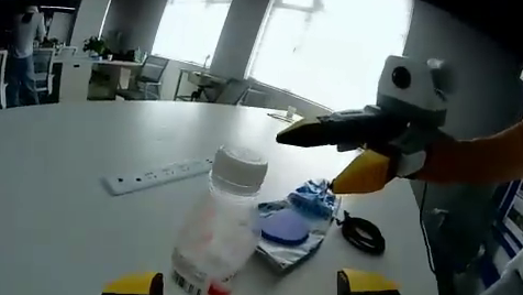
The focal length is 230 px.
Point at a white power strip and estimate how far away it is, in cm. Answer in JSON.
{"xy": [120, 185], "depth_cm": 34.7}
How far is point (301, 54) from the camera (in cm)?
245.8
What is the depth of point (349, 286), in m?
0.087
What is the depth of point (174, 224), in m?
0.316
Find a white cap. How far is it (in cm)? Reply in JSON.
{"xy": [240, 168], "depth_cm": 12.6}
